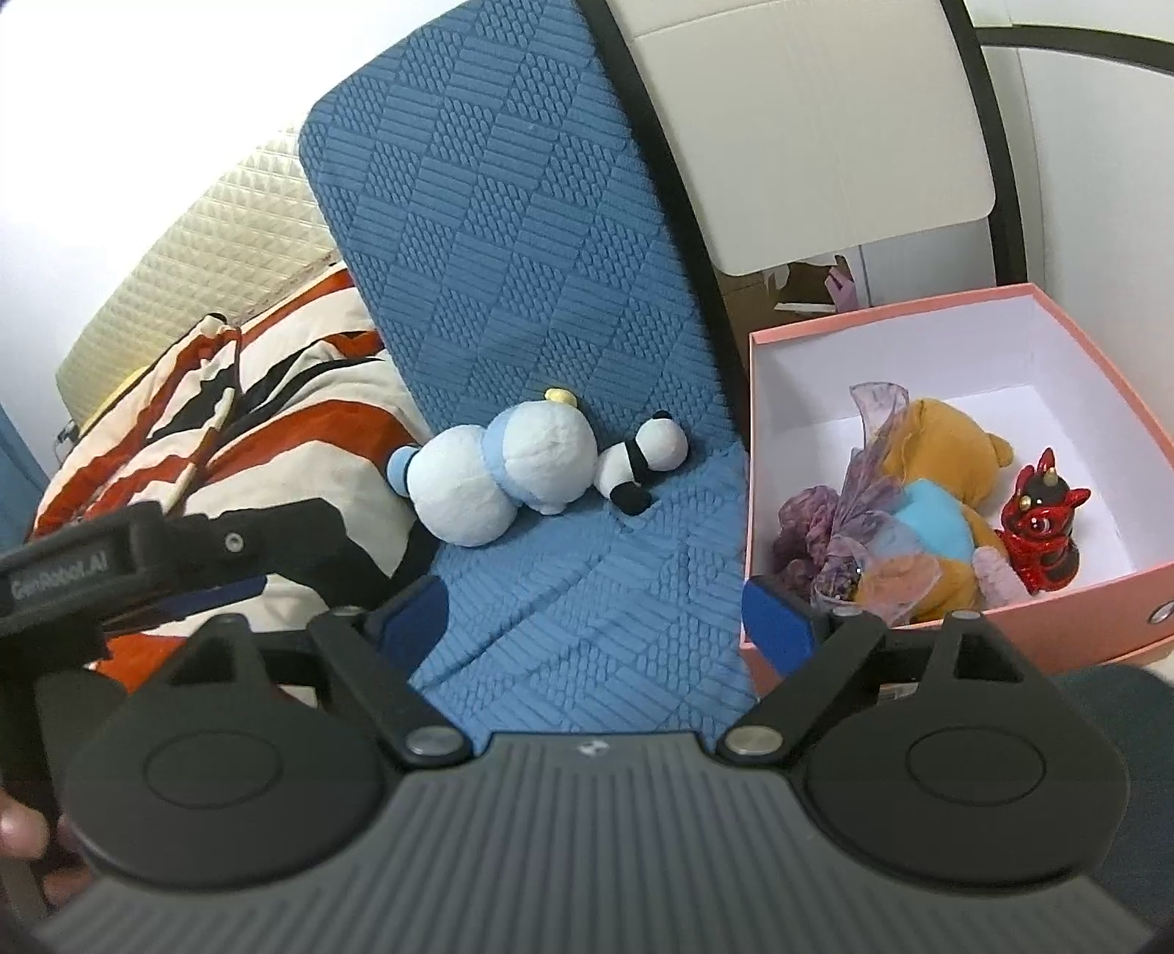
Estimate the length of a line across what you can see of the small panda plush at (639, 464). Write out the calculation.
Physical size ≈ 9.8 cm
Edge pixels: (606, 498), (679, 426)
Size in the image = √((679 - 606)² + (498 - 426)²) = 103 px
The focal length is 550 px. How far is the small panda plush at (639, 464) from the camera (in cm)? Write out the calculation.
Depth = focal length × physical size / size in the image = 550 × 9.8 / 103 = 52.3 cm
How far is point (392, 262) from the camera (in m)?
0.484
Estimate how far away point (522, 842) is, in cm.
4.4
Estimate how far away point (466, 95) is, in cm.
38.1
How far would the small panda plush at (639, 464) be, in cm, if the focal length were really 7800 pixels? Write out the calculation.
Depth = focal length × physical size / size in the image = 7800 × 9.8 / 103 = 742.1 cm
